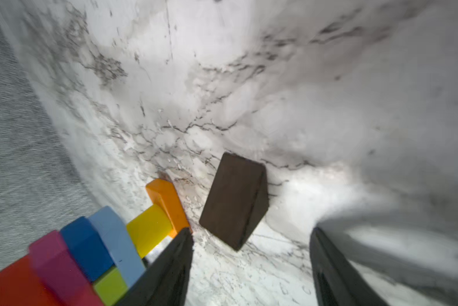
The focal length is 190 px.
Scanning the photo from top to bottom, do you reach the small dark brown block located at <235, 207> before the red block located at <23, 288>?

Yes.

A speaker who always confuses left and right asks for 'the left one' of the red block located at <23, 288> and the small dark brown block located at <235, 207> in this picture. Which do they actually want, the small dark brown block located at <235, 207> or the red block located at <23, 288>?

The small dark brown block.

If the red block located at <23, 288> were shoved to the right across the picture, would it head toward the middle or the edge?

The middle.

